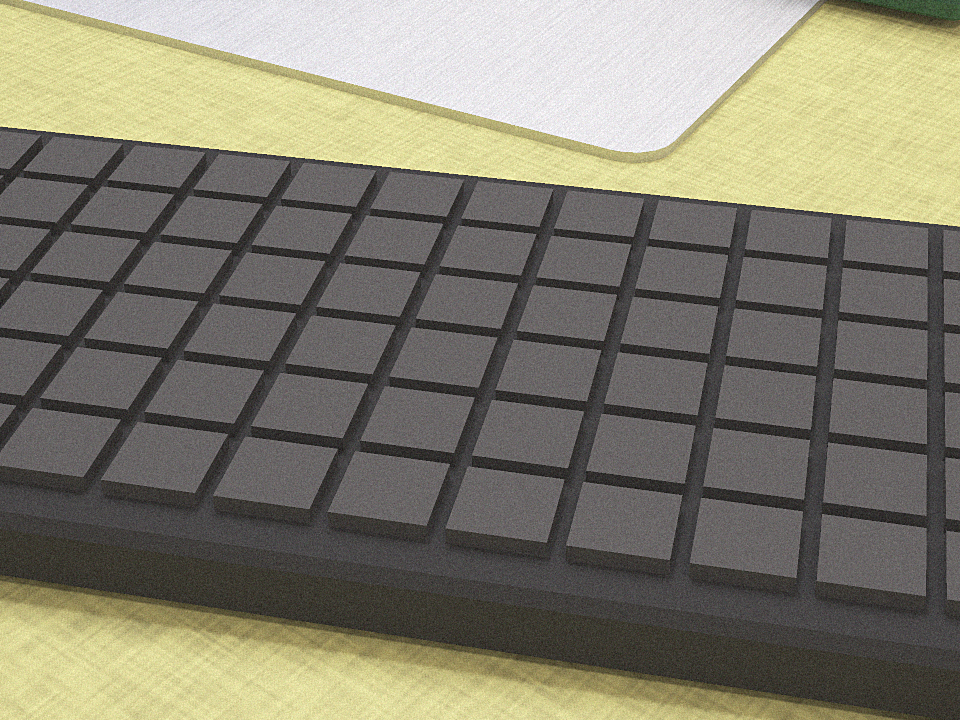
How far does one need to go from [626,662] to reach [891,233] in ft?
0.403

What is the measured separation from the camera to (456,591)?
0.262 meters

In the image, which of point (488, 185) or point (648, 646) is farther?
point (488, 185)

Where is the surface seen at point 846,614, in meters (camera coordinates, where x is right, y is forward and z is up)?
(0.054, 0.256, -0.038)

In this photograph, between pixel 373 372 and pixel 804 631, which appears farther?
pixel 373 372

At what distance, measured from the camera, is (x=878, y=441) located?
0.941ft

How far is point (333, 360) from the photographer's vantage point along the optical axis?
305mm

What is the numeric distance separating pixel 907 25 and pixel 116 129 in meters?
0.214

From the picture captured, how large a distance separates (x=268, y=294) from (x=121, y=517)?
64 mm

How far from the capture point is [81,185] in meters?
0.358

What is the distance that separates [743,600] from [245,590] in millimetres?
77

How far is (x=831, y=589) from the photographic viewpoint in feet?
0.845

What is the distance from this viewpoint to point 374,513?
0.270 metres

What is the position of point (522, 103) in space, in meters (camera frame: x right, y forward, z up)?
(0.010, 0.423, 0.063)

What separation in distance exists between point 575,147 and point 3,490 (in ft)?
0.581

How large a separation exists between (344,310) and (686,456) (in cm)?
7.4

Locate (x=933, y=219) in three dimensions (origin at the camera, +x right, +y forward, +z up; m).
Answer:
(0.100, 0.381, 0.031)

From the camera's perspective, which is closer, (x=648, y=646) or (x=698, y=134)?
(x=648, y=646)

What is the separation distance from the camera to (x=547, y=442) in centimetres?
28.6

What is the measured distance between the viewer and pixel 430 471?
0.279m

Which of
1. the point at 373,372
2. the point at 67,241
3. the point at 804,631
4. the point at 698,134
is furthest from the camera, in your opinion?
the point at 698,134

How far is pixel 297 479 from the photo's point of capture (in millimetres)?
277

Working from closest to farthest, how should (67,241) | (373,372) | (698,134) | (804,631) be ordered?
(804,631) < (373,372) < (67,241) < (698,134)
